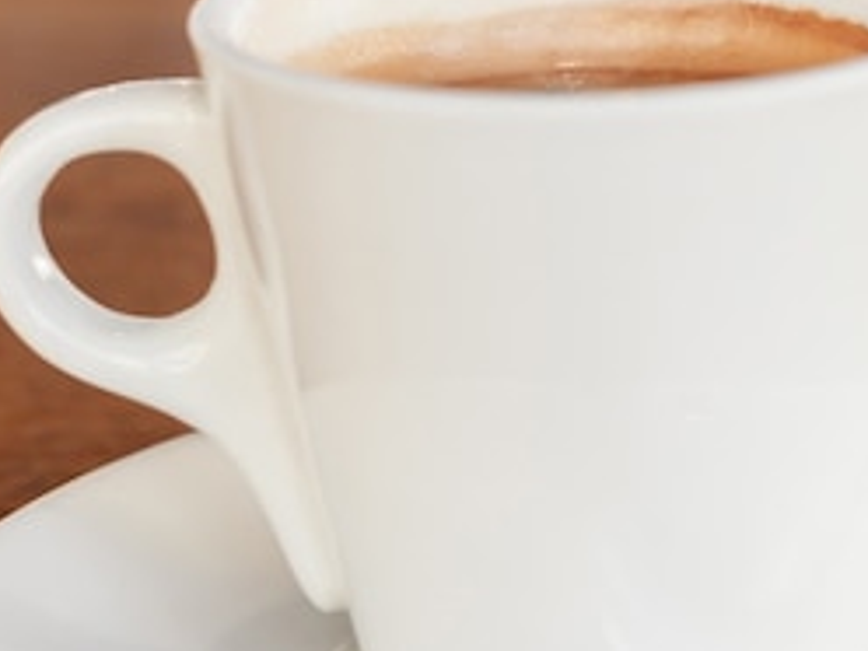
The distance between the lens and the cup handle near (183,344) is 45.0 centimetres.
The depth at the white coffee cup is 41.0 centimetres.
The range from the camera to the surface at (558,414) is 41.3 centimetres.
